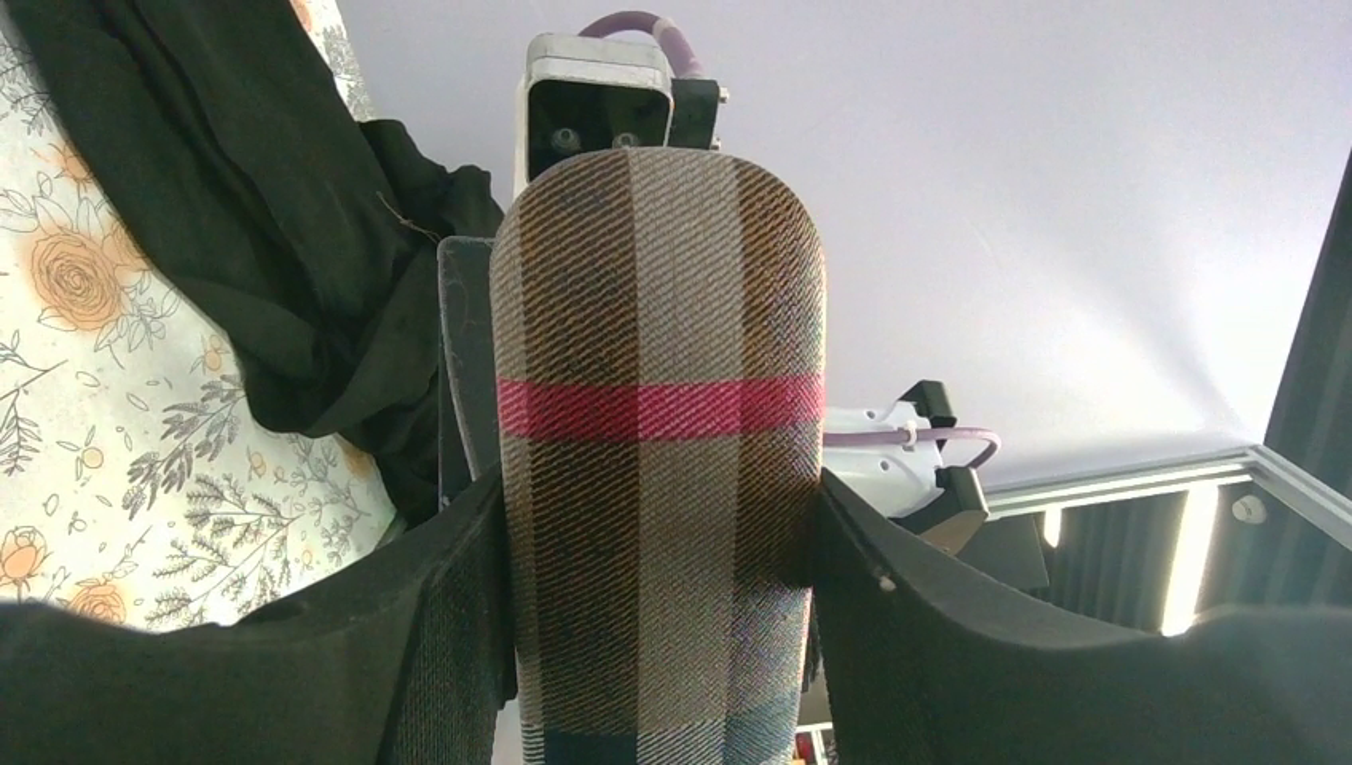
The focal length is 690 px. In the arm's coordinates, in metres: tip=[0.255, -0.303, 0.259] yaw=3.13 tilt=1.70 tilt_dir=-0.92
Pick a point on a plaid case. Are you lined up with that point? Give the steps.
Plaid case: pixel (659, 286)
Where the gripper would land, going straight down: left of the image
Error right in the image ≈ -0.042 m, after correcting for the viewing angle (in raw pixels, the point is right of the landing spot)
Error up in the image ≈ -0.031 m
Image right, in the arm's axes = (cos(yaw), sin(yaw)) = (cos(3.13), sin(3.13)) = (-1.000, 0.012)
Image up, in the arm's axes = (-sin(yaw), cos(yaw)) = (-0.012, -1.000)
Move = error right × image right + error up × image up = -0.042 × (-1.000, 0.012) + (-0.031) × (-0.012, -1.000) = (0.042, 0.030) m
Goal = tip + move = (0.255, -0.303) + (0.042, 0.030) = (0.297, -0.273) m
Distance to move = √(0.042² + 0.030²) = 0.052 m
Lined up (within 0.02 m)? 0.052 ≥ 0.02, so no
